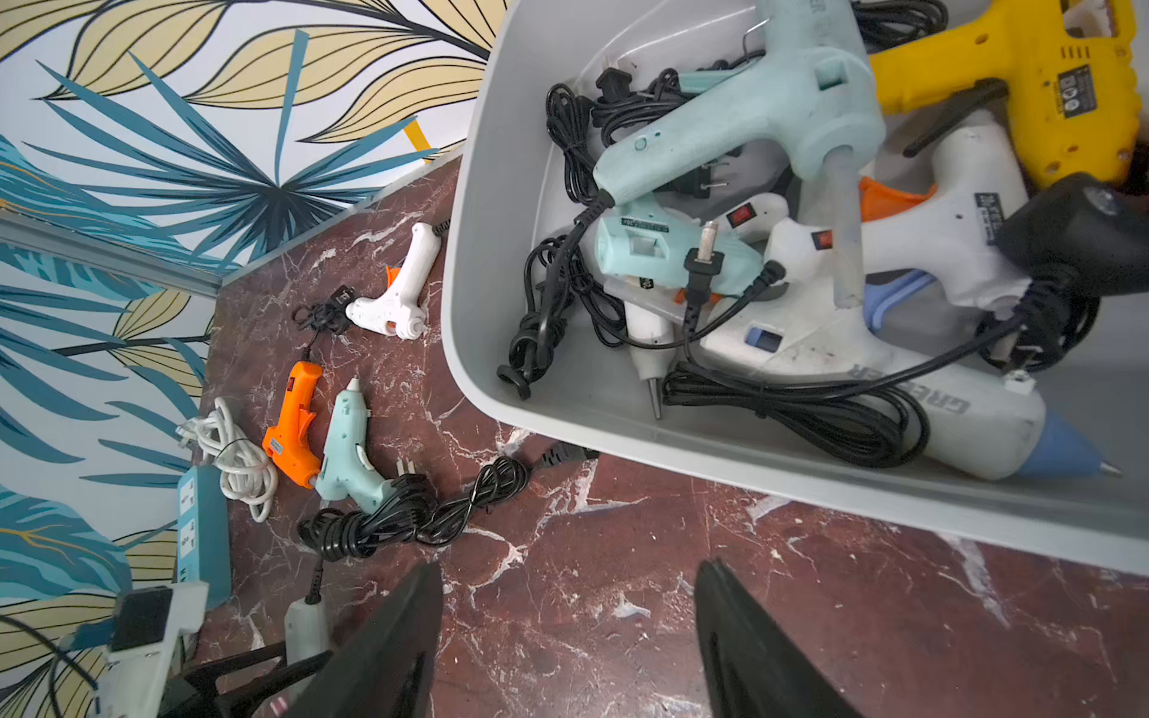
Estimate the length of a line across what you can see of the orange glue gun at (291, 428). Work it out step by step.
Real size: about 11.6 cm
Edges: (291, 479), (293, 367)
Apparent size = sqrt((293 - 291)^2 + (479 - 367)^2) = 112 px
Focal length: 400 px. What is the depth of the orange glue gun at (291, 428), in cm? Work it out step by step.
Depth = focal length * real size / apparent size = 400 * 11.6 / 112 = 41.4 cm
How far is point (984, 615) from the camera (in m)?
0.190
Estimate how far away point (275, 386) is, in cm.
51.9
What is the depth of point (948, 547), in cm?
20.0
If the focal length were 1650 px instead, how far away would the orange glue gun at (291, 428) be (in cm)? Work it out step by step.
Depth = focal length * real size / apparent size = 1650 * 11.6 / 112 = 170.9 cm
